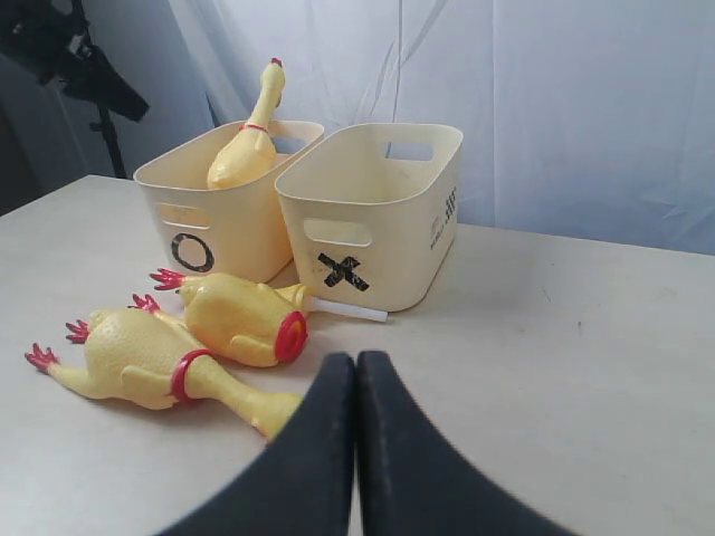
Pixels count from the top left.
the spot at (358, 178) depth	0.783 m
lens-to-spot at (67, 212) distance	0.965 m
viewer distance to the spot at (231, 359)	0.574 m
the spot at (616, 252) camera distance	0.678 m
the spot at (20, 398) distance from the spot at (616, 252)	0.683 m
